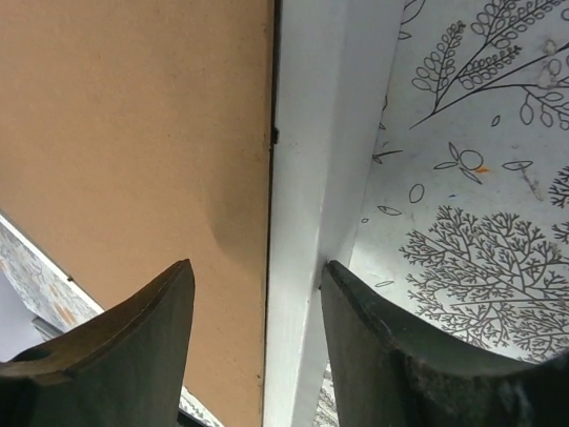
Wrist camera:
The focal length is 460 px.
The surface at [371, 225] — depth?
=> 152 mm
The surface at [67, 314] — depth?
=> 572 mm
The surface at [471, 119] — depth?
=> 113 mm
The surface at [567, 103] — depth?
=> 98 mm
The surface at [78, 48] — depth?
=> 162 mm
